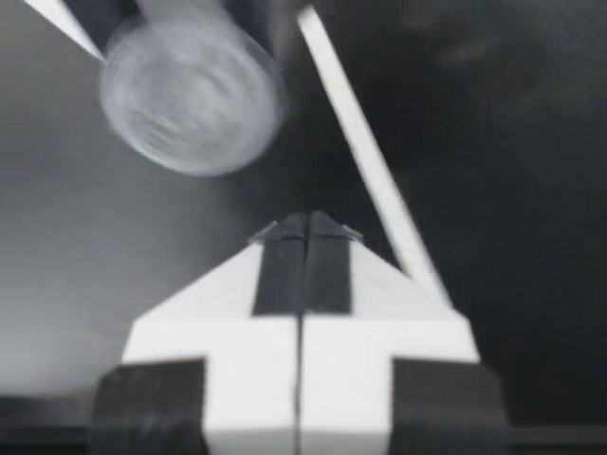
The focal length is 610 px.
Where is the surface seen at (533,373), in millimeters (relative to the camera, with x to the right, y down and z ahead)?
(79, 47, 206)

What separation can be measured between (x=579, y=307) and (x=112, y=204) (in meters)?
0.209

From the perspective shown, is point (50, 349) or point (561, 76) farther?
point (50, 349)

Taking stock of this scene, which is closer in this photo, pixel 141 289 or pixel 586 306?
pixel 586 306

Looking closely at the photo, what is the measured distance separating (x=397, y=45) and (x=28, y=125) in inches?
7.90

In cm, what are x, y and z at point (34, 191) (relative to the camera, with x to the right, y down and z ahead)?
(-13.8, -2.3, 31.4)

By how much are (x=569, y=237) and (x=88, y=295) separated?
21.2 cm

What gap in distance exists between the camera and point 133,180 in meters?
0.289

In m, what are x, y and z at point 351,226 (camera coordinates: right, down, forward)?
(0.020, -0.004, 0.243)

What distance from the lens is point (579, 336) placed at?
203mm

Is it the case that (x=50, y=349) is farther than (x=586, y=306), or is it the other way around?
(x=50, y=349)

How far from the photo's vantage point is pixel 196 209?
27.3cm

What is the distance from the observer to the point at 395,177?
23.8 centimetres

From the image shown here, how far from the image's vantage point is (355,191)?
245 millimetres

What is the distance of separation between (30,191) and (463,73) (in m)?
0.223

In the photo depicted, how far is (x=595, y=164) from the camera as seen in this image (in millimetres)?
212

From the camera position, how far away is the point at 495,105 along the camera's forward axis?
0.228 metres

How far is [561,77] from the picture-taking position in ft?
0.727

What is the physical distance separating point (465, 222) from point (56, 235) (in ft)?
0.655

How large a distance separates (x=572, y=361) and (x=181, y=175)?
0.179 m

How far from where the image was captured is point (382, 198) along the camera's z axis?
238 mm
